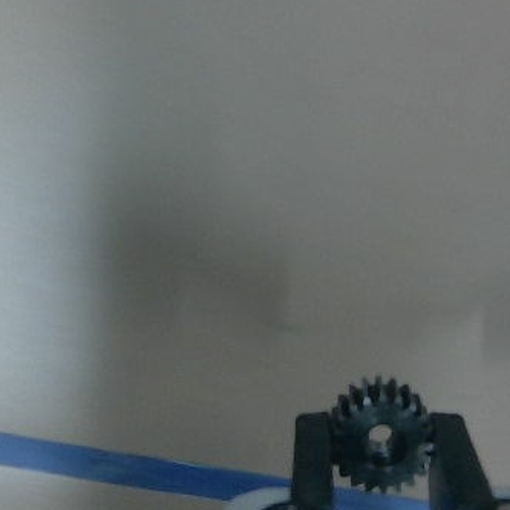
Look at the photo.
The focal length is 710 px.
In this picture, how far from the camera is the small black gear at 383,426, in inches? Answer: 5.8 in
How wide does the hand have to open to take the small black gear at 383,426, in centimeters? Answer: 2.0 cm
